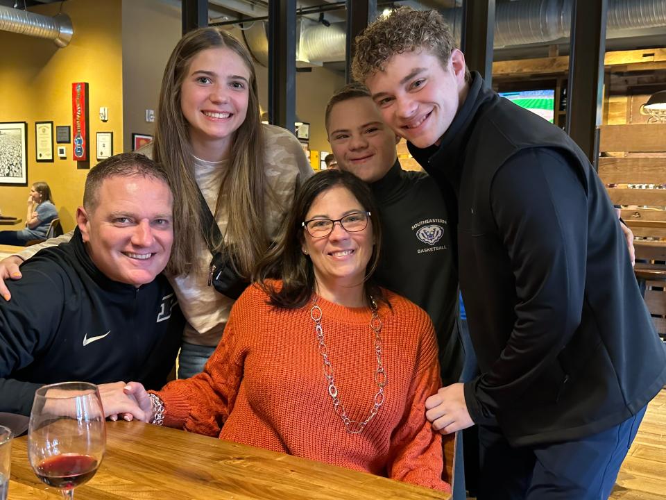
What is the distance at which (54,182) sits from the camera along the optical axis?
342 inches

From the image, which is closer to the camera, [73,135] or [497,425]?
[497,425]

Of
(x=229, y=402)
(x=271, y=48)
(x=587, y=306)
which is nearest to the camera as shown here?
(x=587, y=306)

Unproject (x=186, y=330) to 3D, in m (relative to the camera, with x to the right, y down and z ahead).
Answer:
(-0.47, 0.26, 2.04)

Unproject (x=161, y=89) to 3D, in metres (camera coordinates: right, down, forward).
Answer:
(-0.55, -0.51, 2.02)

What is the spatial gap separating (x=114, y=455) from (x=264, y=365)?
46 cm

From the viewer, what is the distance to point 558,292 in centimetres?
132

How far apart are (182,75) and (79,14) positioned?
7.24 meters

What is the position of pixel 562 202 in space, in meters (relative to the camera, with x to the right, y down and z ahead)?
(0.47, -0.10, 1.30)

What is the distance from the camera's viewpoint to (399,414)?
1.61 meters

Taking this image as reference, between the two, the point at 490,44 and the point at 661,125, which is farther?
the point at 661,125

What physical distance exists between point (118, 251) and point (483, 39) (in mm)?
2054

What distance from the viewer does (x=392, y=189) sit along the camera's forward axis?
197cm

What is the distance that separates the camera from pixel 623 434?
60.1 inches

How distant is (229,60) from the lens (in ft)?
6.46

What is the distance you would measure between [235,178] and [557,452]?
1.20 m

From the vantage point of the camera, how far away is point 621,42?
8.91 meters

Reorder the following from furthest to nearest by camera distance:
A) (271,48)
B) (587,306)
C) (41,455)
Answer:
(271,48)
(587,306)
(41,455)

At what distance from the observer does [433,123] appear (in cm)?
155

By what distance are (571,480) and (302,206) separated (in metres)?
1.00

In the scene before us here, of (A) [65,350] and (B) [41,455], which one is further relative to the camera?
(A) [65,350]

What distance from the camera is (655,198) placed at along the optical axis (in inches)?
187

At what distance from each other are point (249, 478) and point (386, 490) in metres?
0.26
